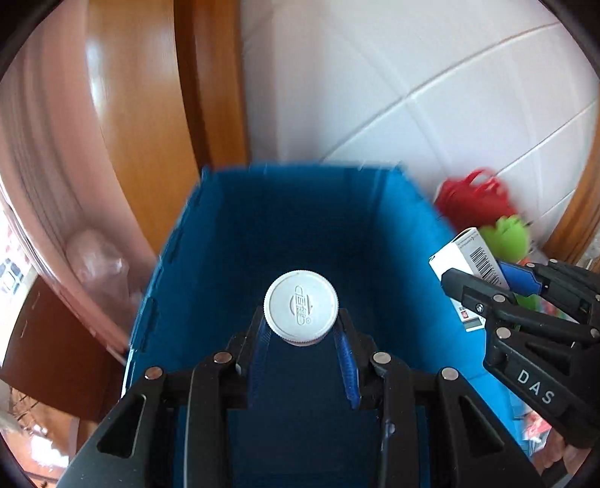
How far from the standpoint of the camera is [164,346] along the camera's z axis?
22.2 cm

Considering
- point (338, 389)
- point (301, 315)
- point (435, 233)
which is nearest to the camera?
point (301, 315)

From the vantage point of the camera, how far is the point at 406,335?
0.382 metres

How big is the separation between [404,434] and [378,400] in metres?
0.022

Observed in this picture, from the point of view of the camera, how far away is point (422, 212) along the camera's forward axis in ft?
1.161

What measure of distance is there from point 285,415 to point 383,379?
0.416 m

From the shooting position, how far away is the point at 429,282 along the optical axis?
12.94 inches

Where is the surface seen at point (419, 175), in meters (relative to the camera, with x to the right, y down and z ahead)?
(0.364, -0.212, 0.625)

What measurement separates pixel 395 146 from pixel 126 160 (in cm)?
76.9

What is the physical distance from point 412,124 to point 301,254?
1.538 ft

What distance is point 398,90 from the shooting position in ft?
1.510

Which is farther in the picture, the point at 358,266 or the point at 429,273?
the point at 358,266

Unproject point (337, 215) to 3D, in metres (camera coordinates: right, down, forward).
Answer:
(0.082, -0.062, 0.499)

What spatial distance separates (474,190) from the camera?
1.736 feet

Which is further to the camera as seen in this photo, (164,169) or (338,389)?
(164,169)

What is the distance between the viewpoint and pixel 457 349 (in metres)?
0.240

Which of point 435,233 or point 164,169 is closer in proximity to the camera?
point 435,233

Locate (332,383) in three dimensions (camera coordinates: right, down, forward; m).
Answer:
(0.066, 0.283, 0.409)

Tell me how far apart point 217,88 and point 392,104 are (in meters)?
0.429

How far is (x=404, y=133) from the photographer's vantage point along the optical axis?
54.4cm

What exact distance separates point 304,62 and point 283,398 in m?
0.749

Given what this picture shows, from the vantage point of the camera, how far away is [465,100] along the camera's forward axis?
0.428 m

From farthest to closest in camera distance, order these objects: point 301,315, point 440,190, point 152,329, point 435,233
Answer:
point 440,190 → point 435,233 → point 152,329 → point 301,315
